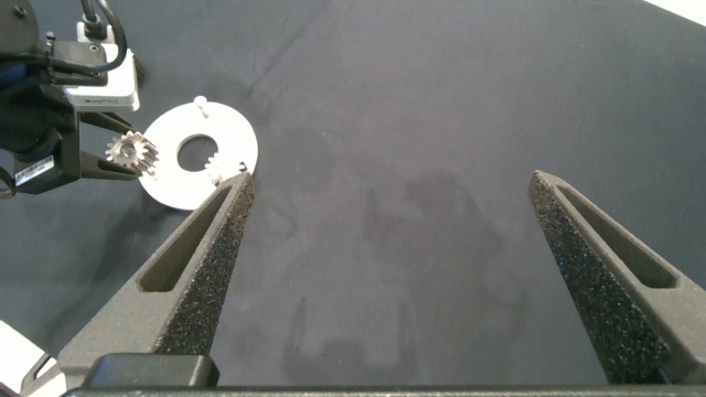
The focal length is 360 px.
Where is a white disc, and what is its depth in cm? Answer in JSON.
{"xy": [180, 188], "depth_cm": 40.0}
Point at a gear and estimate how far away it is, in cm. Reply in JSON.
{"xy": [130, 152], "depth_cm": 36.4}
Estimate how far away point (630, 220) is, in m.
0.418
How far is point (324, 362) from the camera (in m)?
0.357
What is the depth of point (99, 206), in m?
0.399
